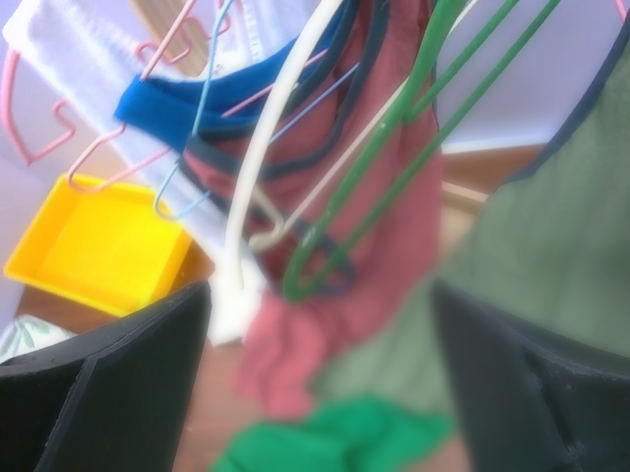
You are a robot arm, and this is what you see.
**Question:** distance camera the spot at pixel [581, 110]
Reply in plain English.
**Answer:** It's roughly 321 mm from the lens.

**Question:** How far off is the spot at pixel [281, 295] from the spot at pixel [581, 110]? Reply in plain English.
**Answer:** The distance is about 366 mm.

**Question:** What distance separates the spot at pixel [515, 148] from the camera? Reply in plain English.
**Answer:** It's 690 mm away.

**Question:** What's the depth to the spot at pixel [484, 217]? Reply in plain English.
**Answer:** Roughly 446 mm from the viewpoint.

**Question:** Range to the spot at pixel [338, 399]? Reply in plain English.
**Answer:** 525 mm, roughly.

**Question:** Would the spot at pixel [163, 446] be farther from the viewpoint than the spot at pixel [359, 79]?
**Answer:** No.

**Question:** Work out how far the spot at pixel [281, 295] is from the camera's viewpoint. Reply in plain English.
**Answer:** Estimated at 492 mm.

